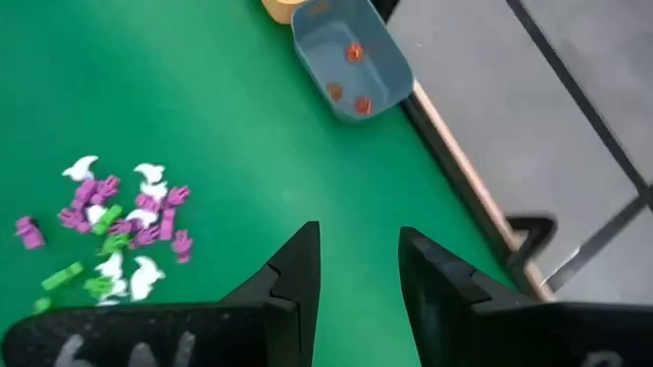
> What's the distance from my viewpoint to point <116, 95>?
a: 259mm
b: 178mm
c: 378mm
c
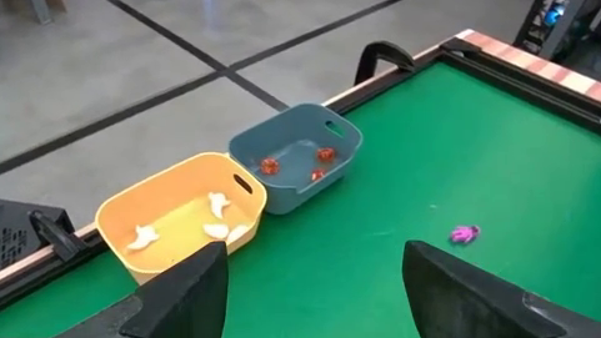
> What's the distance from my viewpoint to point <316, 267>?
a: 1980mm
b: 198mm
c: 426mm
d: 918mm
c
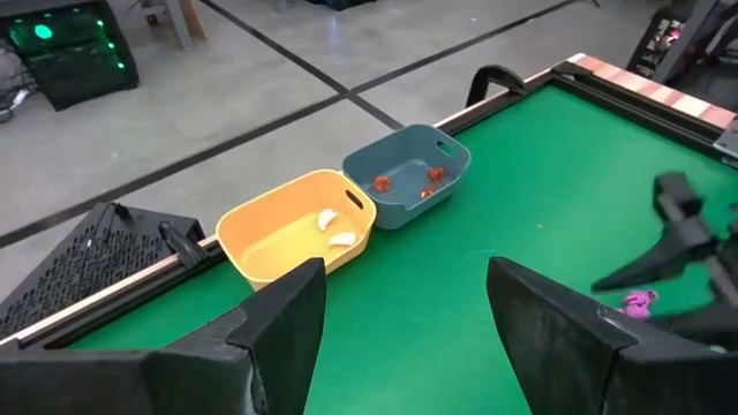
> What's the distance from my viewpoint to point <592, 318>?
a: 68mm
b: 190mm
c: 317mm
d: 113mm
a
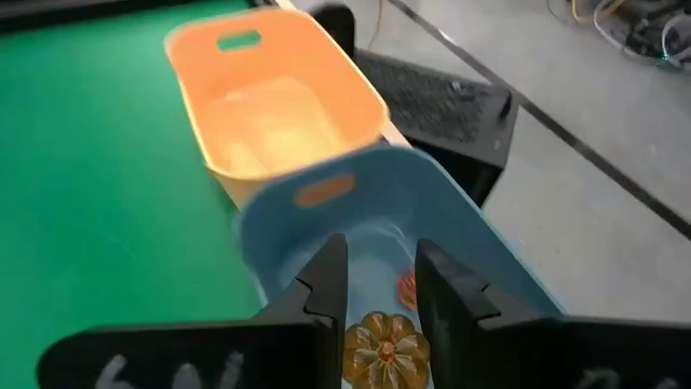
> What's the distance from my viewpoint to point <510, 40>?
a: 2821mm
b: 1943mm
b
